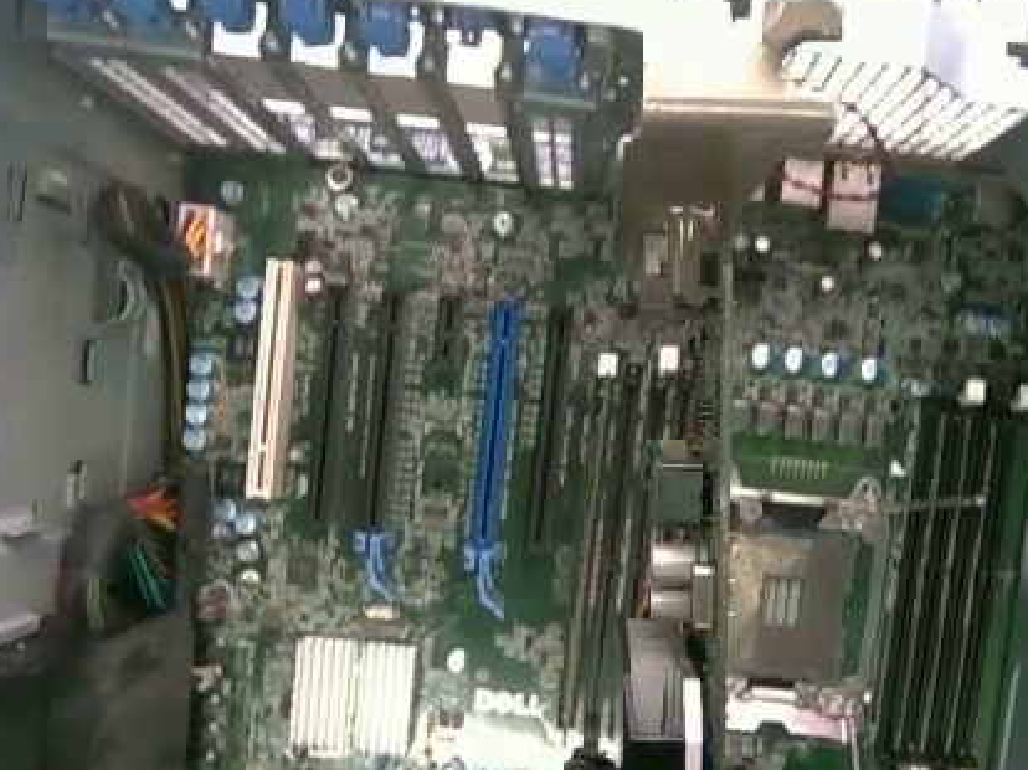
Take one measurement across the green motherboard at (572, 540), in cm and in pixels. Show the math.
Real size: about 30.4 cm
Edges: (214, 528), (1016, 555)
Size in pixels = sqrt((1016 - 214)^2 + (555 - 528)^2) = 802 px
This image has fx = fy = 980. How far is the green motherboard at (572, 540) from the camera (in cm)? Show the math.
Depth = focal length * real size / size in pixels = 980 * 30.4 / 802 = 37.1 cm
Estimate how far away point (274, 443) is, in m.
0.35
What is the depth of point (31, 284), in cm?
26.9
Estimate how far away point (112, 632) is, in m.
0.30
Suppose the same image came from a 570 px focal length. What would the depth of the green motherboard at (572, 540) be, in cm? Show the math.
Depth = focal length * real size / size in pixels = 570 * 30.4 / 802 = 21.6 cm
